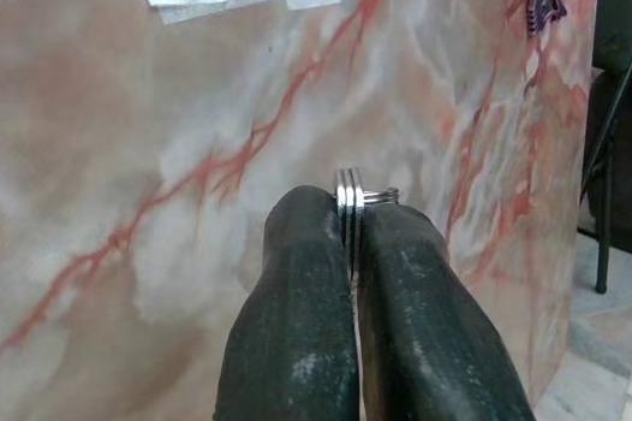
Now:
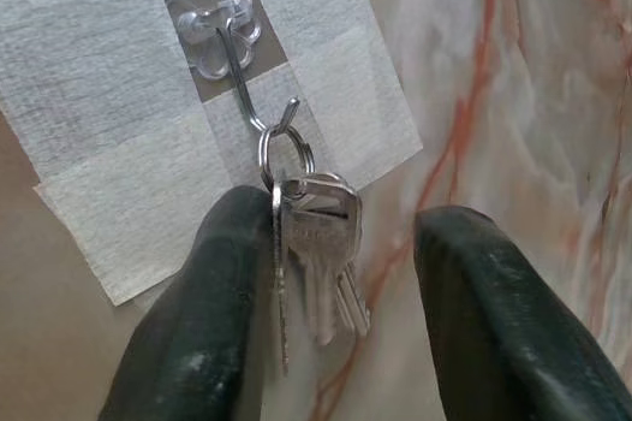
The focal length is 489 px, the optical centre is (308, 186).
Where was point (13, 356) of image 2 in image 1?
[95, 11]
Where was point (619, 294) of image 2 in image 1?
[483, 192]
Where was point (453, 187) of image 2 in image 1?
[358, 40]
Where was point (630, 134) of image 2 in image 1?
[503, 69]
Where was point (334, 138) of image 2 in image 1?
out of view
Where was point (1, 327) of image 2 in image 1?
out of view
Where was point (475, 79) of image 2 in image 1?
out of view
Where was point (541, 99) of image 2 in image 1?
[431, 7]
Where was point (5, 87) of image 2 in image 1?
out of view
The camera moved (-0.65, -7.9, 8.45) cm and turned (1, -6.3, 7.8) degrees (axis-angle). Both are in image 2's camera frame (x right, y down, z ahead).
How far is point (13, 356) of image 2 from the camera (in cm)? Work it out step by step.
Match in image 1: (95, 11)
Lens distortion: small
Without the rotation = (95, 11) rotated by (-1, 6.3, -7.8) degrees = (137, 53)
Shift in y = 53 - 356 = -303 px
Pixels from centre = 53 - 186 = -133 px
Depth = (focal length * move down - pixels from centre * move ahead) / shift = (489 * (-7.9) - (-133) * 8.45) / (-303) = (-3863.1 - (-1123.85)) / (-303) = -2739.25 / (-303) = 9.0 cm
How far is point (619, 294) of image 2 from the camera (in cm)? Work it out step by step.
Match in image 1: (483, 192)
Lens distortion: small
Without the rotation = (483, 192) rotated by (-1, 6.3, -7.8) degrees = (546, 172)
Shift in y = 172 - 294 = -122 px
Pixels from centre = 172 - 186 = -14 px
Depth = (focal length * move down - pixels from centre * move ahead) / shift = (489 * (-7.9) - (-14) * 8.45) / (-122) = (-3863.1 - (-118.3)) / (-122) = -3744.8 / (-122) = 30.7 cm
